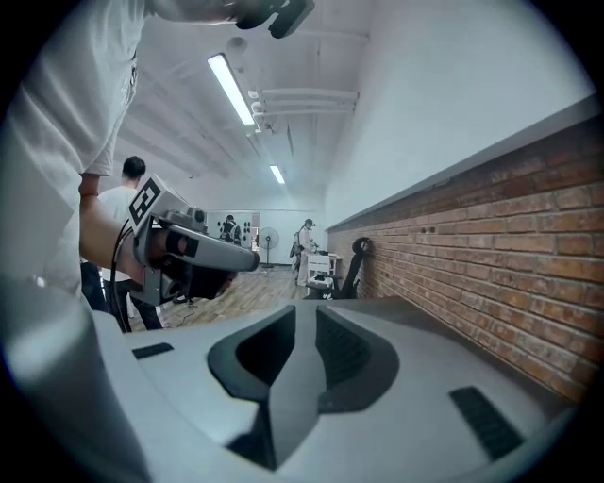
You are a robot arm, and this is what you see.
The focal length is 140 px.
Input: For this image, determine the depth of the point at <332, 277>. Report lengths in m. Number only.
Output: 1.81
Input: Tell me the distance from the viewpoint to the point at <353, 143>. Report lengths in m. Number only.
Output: 1.54
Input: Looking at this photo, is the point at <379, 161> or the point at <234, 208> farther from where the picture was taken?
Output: point at <234, 208>
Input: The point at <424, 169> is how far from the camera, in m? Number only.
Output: 0.50
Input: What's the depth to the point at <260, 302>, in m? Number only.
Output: 2.24
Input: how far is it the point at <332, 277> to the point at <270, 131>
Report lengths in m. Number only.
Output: 2.38
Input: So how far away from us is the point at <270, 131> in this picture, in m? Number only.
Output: 1.91
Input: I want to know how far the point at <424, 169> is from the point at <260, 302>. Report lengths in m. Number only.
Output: 2.57
